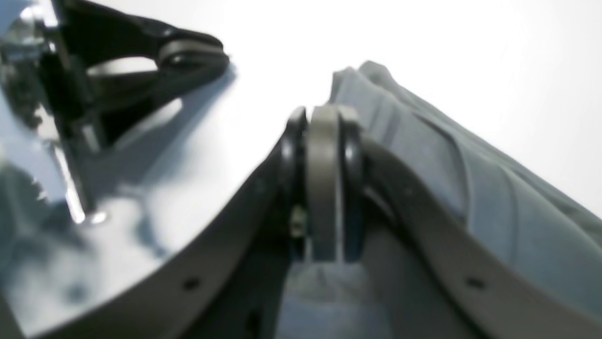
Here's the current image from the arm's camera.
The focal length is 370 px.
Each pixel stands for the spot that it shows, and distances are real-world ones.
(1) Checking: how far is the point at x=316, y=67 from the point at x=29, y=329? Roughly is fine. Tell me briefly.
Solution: Around 25cm.
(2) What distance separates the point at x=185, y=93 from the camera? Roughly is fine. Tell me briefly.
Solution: Estimated at 22cm.
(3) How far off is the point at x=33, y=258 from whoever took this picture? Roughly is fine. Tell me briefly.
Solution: Maybe 25cm.
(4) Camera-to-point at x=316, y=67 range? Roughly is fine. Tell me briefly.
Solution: About 23cm from the camera.
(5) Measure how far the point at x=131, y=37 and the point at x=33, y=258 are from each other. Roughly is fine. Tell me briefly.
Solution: Straight line: 16cm.
